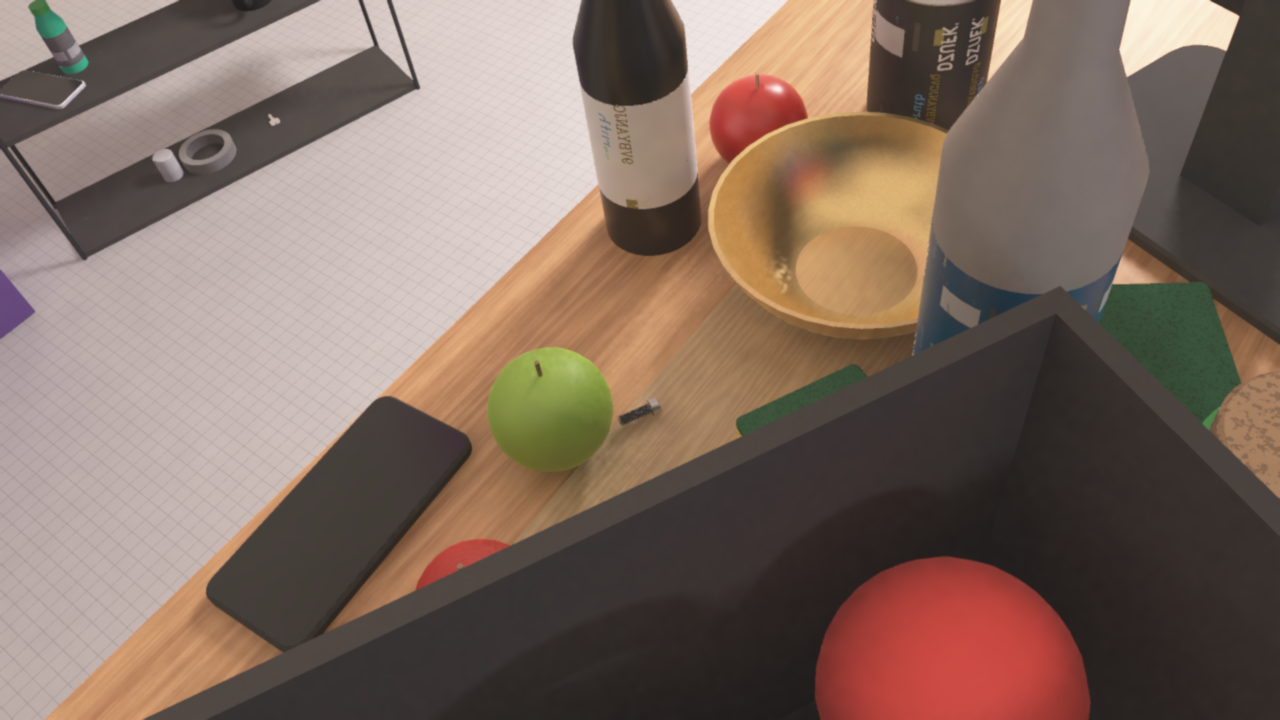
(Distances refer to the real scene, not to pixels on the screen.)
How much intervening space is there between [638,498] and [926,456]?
0.359 feet

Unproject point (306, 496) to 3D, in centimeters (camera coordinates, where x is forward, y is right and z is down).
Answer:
(57.6, -17.6, 7.2)

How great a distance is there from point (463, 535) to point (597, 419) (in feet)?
0.305

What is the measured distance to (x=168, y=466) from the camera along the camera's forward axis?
1705 mm

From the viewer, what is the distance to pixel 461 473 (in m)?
0.584

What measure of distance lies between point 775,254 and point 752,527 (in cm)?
33.0

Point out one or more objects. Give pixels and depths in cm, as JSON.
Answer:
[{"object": "bolt", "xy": [641, 411], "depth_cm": 58.8}, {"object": "phone", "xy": [338, 523], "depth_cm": 56.4}]

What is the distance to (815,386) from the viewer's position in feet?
1.818

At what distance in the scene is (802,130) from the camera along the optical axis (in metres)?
0.652

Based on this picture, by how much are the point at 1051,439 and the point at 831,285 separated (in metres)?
0.278

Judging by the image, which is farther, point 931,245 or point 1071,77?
point 931,245

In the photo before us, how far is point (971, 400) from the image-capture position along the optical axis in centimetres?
34.7

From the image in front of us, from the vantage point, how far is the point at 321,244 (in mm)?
1976

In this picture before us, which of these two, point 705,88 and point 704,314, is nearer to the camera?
point 704,314

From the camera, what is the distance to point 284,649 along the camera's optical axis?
0.524 m

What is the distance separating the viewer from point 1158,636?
0.353 m

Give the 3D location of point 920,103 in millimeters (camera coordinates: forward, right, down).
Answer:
(674, 173, -158)

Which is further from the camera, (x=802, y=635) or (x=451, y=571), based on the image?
(x=451, y=571)
